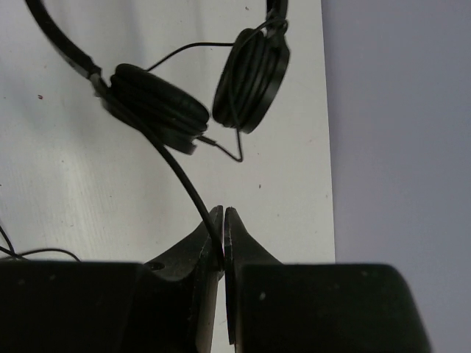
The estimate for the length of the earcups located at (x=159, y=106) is 6cm.
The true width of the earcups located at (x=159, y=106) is 3cm.
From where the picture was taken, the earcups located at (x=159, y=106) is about 16cm away.
